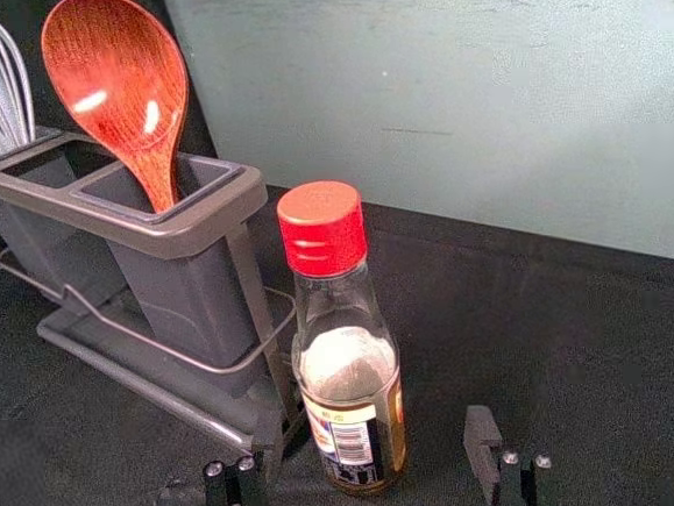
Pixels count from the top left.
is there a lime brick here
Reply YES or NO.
NO
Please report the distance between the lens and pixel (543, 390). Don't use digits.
twenty-eight centimetres
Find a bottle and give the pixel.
(349, 393)
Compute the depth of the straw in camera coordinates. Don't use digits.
straw not visible
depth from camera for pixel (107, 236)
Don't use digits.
nineteen centimetres
